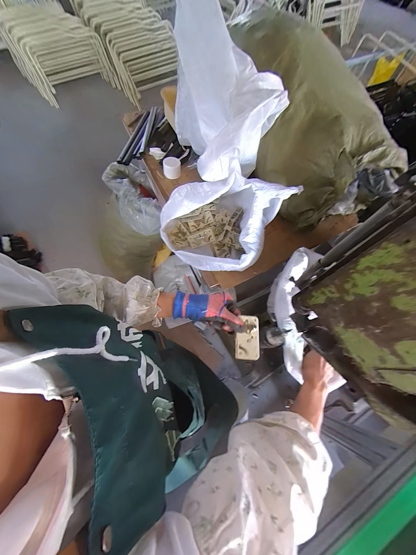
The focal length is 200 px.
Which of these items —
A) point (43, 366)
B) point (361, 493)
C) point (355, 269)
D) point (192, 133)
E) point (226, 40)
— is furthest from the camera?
point (192, 133)

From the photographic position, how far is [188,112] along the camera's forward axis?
0.69 metres

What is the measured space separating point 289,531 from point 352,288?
10.75 inches

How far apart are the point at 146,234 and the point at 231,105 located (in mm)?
843

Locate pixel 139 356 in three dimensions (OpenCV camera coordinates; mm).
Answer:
(-102, 119, 297)

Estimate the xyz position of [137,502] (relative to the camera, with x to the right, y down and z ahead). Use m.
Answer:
(-0.062, 0.195, 0.172)

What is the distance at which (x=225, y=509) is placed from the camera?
0.656ft

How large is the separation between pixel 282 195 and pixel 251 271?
0.23 meters

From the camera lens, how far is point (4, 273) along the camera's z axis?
19.5cm

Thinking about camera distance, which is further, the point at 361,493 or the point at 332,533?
the point at 361,493

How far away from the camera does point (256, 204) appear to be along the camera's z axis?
53.4cm

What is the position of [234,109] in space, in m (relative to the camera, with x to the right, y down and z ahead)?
(0.060, -0.382, 0.452)

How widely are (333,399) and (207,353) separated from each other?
0.74 meters

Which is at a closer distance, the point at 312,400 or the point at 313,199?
the point at 312,400

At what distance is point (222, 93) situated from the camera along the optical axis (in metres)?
0.48

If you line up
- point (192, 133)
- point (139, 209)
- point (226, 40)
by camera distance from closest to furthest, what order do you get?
1. point (226, 40)
2. point (192, 133)
3. point (139, 209)

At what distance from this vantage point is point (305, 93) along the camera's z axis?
0.62 m

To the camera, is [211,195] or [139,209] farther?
[139,209]

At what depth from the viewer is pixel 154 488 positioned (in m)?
0.19

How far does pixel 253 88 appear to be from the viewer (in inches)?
17.32

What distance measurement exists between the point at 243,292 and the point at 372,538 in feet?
3.91

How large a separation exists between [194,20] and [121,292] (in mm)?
687

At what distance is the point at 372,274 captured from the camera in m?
0.12
